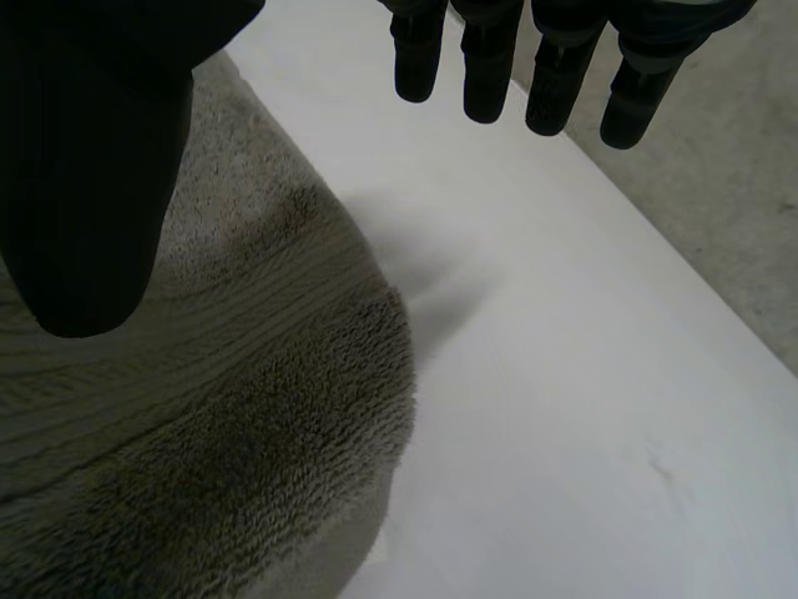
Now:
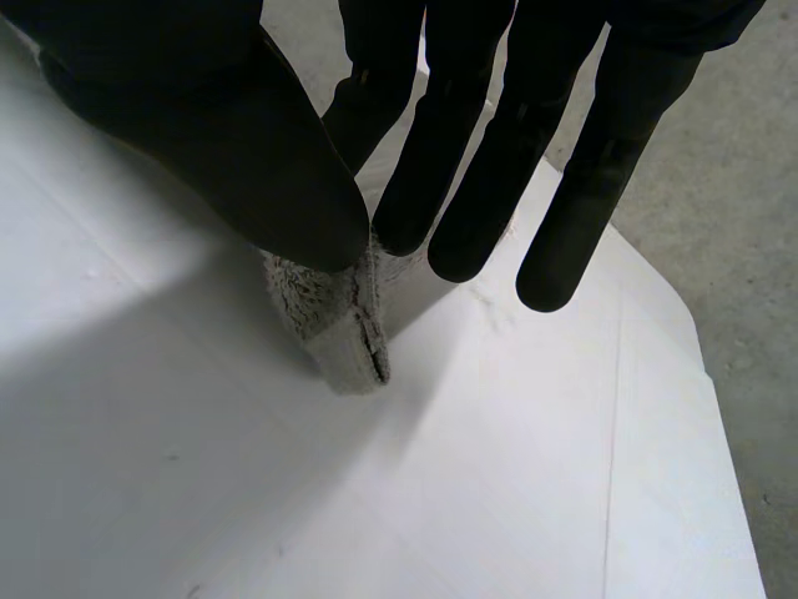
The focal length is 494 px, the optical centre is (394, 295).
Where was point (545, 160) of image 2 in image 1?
[682, 258]
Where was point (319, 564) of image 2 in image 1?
out of view
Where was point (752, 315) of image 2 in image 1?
out of view
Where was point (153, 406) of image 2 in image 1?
out of view
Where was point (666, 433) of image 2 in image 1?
out of view
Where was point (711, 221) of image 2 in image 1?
out of view
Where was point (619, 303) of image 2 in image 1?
[780, 446]
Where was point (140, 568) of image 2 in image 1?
out of view
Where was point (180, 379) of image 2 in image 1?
out of view
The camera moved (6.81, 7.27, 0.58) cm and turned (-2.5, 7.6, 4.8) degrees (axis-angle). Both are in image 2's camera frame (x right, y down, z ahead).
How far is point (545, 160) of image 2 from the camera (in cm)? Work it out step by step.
Same point in image 1: (682, 258)
Lens distortion: small
Corrected for the turn = (682, 258) rotated by (2.5, -7.6, -4.8) degrees = (597, 219)
Disparity in y = 219 - 160 = 59 px
Pixels from centre = 219 - 295 = -76 px
Depth = (focal length * move down - pixels from centre * move ahead) / disparity = (494 * 7.27 - (-76) * 0.58) / 59 = (3591.38 - (-44.08)) / 59 = 3635.46 / 59 = 61.6 cm
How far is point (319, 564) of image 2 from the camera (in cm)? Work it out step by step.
Same point in image 1: out of view, so can't triangulate
Estimated depth ~ 14.0 cm
